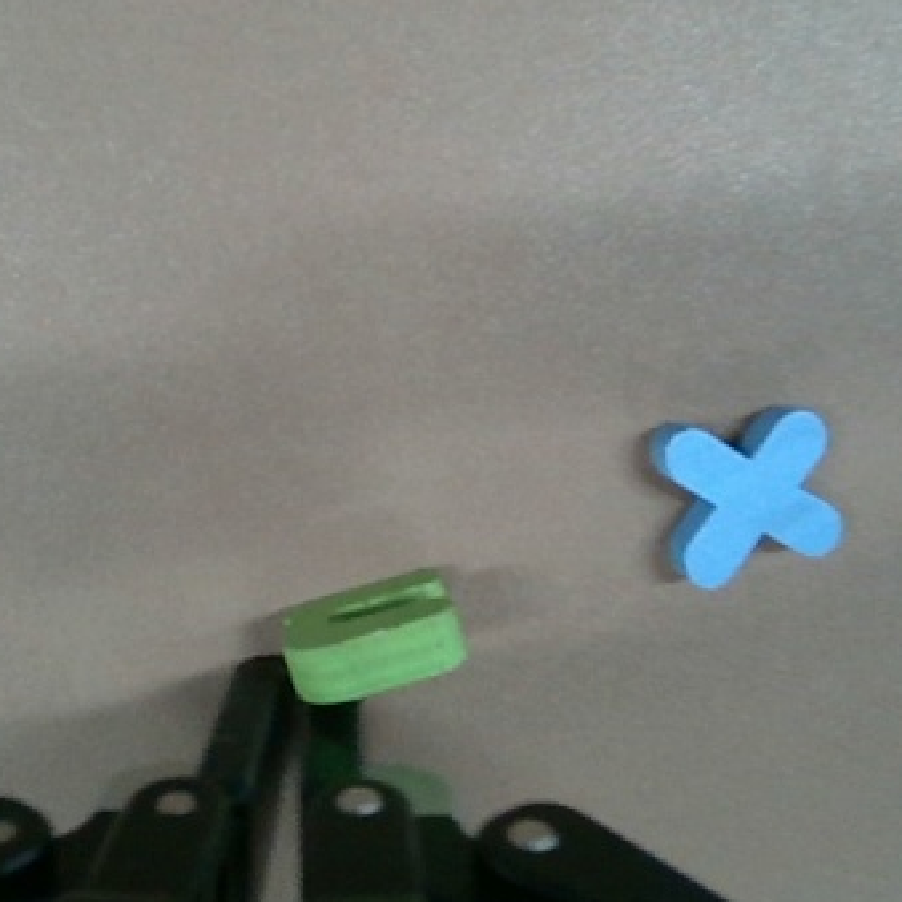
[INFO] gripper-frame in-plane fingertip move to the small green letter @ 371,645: 1 cm to the right and 3 cm up
